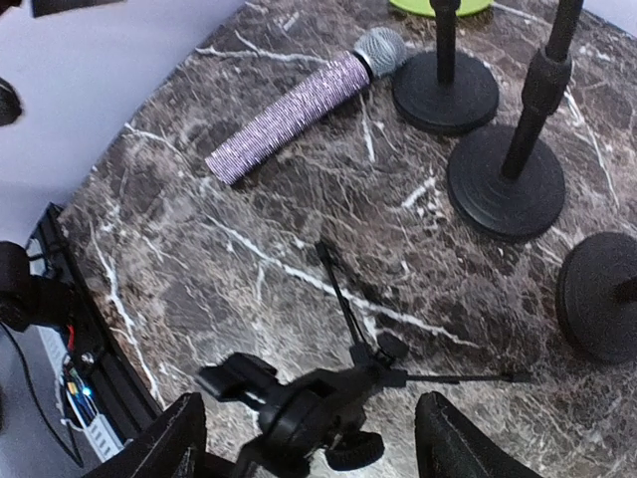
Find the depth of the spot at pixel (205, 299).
0.315 m
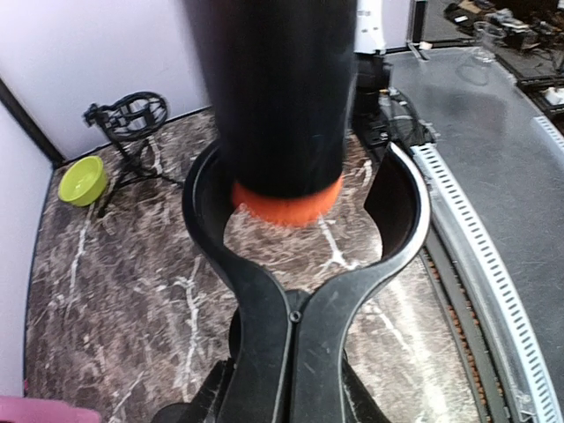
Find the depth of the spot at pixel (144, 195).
0.536 m
